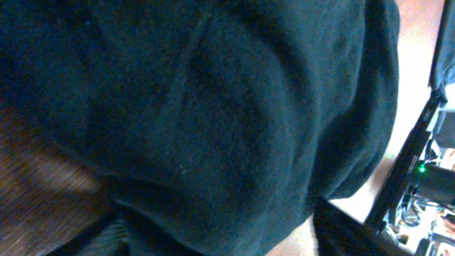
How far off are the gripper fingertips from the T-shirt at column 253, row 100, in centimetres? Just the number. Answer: 4.9
